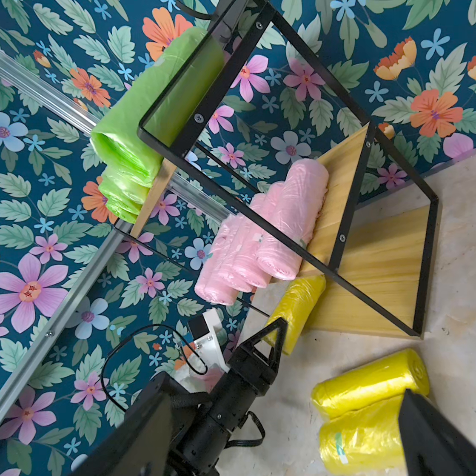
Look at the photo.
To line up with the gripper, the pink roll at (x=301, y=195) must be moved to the left in this image.
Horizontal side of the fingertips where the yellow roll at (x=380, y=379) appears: right
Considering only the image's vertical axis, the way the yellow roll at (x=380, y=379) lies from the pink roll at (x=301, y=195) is down.
